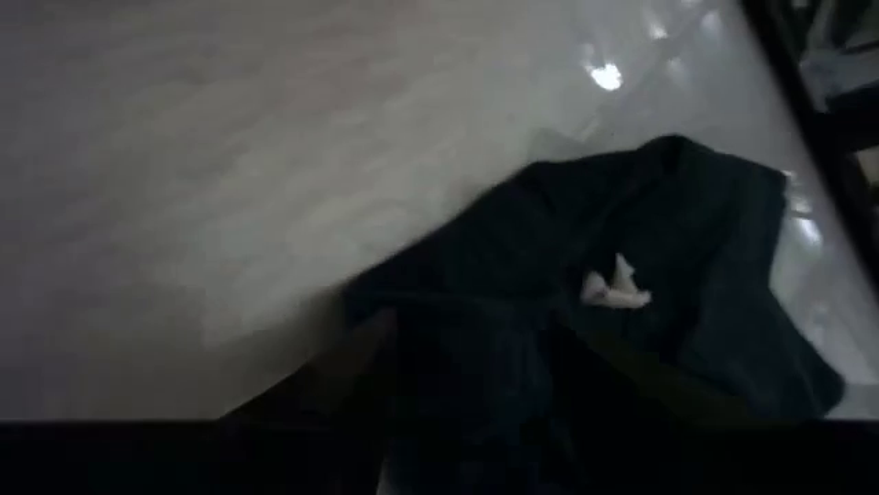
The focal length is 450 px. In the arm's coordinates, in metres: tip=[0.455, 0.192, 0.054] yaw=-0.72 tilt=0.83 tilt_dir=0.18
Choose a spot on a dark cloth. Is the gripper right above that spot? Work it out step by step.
Dark cloth: at (523, 414)
Spot straight below the gripper: (392, 341)
Error right in the picture ≈ 0.044 m
Error up in the picture ≈ -0.024 m
Picture right, in the arm's axes = (cos(yaw), sin(yaw)) = (cos(-0.72), sin(-0.72)) = (0.752, -0.659)
Picture up, in the arm's axes = (-sin(yaw), cos(yaw)) = (0.659, 0.752)
Move = error right × picture right + error up × picture up = 0.044 × (0.752, -0.659) + (-0.024) × (0.659, 0.752) = (0.017, -0.047) m
Goal = tip + move = (0.455, 0.192) + (0.017, -0.047) = (0.472, 0.145) m
Distance to move = √(0.017² + (-0.047)²) = 0.050 m
Lined up (within 0.02 m)? 0.050 ≥ 0.02, so no
